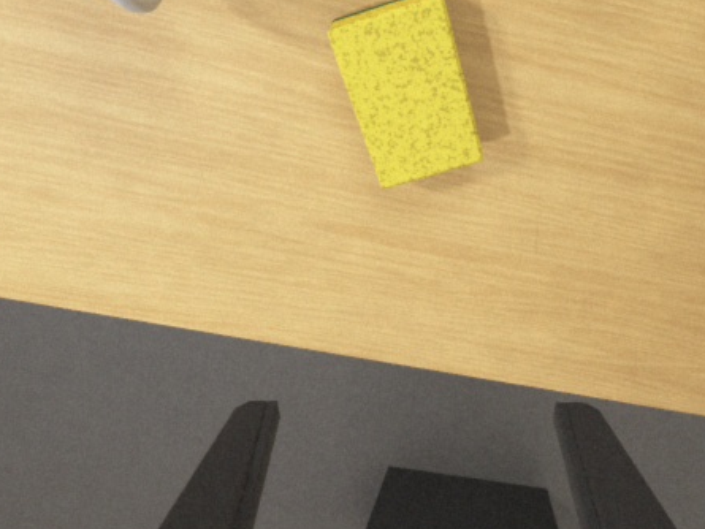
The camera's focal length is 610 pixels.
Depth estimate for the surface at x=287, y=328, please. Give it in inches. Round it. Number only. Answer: 18
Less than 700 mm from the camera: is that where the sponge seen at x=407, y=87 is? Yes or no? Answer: yes
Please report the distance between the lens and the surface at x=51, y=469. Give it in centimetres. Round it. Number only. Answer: 196
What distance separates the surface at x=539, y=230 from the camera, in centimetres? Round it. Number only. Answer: 41
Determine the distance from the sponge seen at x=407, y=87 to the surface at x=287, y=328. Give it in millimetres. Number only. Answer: 212
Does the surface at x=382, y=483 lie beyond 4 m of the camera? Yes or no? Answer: no
